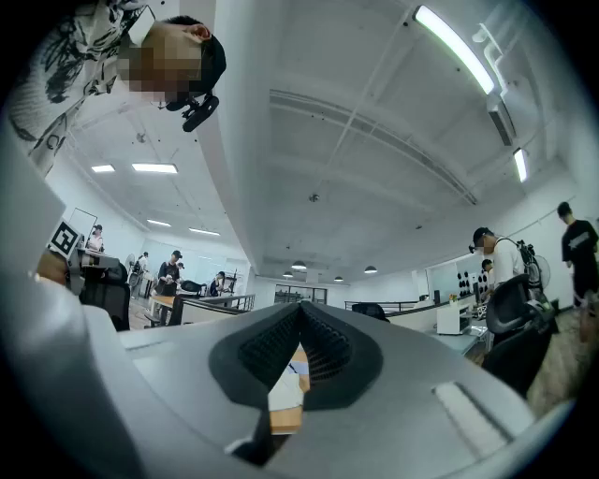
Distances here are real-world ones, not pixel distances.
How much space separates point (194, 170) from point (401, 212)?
5.783 m

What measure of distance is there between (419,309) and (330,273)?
6037mm

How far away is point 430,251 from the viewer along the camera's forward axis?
3817mm

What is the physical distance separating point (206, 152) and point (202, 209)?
14.391ft

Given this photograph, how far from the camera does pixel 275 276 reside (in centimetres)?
683.4

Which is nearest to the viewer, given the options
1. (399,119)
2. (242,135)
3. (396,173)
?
(242,135)

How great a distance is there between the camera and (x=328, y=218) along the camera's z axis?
4.197 m

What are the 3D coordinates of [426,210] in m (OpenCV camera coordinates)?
(3.780, -0.717, 3.363)

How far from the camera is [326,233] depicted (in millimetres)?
4935

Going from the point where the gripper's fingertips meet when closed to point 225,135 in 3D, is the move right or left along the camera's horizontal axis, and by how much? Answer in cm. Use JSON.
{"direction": "left", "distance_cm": 57.1}

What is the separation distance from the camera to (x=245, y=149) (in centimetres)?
141.4

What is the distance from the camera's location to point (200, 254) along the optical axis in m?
4.949

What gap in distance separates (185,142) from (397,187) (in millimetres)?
4790

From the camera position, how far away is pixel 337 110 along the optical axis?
147.7cm

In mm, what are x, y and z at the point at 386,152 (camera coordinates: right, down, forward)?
(1584, -1508, 2146)

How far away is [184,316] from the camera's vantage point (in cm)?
85.2

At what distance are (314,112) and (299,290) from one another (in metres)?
6.769

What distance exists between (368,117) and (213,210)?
5.013 meters

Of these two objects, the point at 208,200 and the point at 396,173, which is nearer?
the point at 396,173

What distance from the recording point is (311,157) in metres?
2.505

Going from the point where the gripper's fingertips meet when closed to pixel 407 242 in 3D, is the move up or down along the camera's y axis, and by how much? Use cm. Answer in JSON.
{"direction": "down", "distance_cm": 28.1}

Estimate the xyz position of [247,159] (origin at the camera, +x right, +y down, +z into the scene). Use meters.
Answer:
(-0.650, -0.929, 1.584)

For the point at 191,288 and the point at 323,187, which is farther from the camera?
the point at 323,187

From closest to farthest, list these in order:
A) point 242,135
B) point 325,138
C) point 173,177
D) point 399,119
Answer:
point 242,135 < point 399,119 < point 325,138 < point 173,177

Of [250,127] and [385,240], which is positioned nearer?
[250,127]

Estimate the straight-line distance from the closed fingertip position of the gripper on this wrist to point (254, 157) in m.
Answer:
2.168

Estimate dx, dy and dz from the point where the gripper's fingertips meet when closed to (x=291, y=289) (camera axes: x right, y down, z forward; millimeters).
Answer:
(-396, 2664, 6517)
